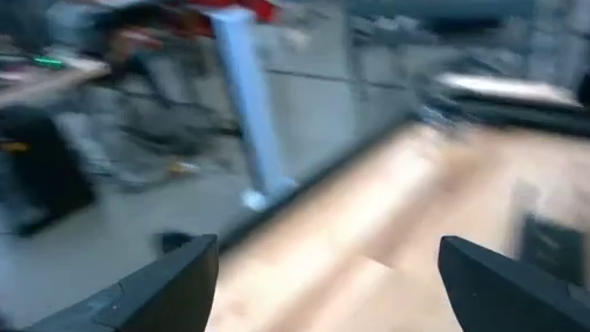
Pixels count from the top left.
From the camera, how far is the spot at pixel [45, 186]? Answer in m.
2.07 metres
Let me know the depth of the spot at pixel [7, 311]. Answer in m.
1.58 metres
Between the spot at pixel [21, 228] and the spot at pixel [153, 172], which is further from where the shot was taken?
the spot at pixel [153, 172]
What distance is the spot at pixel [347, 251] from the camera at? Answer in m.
0.45 metres
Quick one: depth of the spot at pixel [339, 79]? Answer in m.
3.44 metres
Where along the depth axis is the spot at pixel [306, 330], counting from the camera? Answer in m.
0.35 metres
